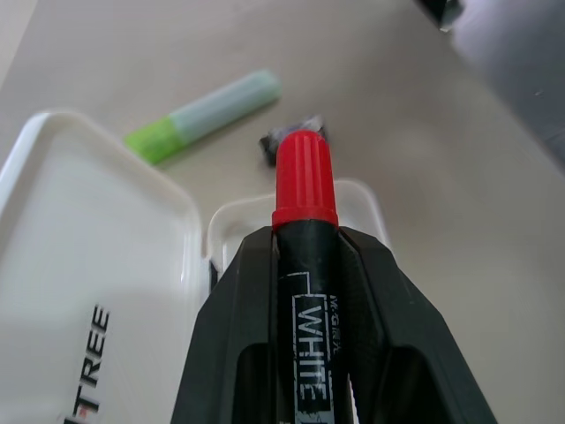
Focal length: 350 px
Which object has the greater depth, the spot at pixel column 219, row 250 or the spot at pixel column 43, row 252? Answer in a sentence. -> I'd go with the spot at pixel column 219, row 250.
Pick the farther one: the spot at pixel column 365, row 292 or the spot at pixel column 94, row 223. Answer in a sentence. -> My answer is the spot at pixel column 94, row 223.
Compare the depth of the spot at pixel column 69, row 295 and the spot at pixel column 320, row 121. Which is farther? Answer in a sentence. -> The spot at pixel column 320, row 121, it's more distant.
What's the depth of the spot at pixel column 359, row 268 in this frame? Give it in cm. No need to be exact. Tell me briefly. -> About 7 cm.
